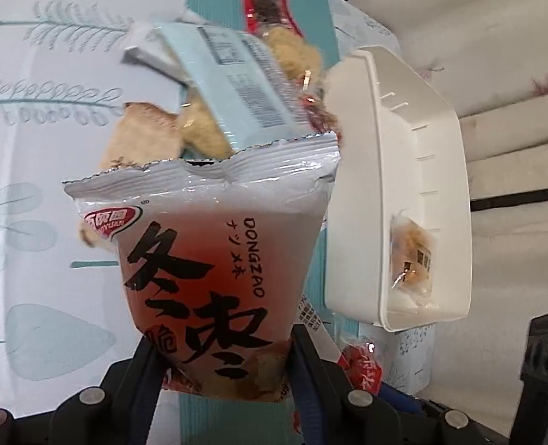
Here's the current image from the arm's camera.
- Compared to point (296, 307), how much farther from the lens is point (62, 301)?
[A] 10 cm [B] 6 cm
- A
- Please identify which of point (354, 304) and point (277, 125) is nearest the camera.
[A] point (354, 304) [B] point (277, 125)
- B
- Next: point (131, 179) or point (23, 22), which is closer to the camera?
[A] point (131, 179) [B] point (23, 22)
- A
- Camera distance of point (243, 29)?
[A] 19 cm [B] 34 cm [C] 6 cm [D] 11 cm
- B
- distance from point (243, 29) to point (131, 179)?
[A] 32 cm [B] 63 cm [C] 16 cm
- A
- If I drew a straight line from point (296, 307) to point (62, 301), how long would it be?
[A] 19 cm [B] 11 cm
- A
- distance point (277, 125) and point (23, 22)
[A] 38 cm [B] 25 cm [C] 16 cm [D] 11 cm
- B
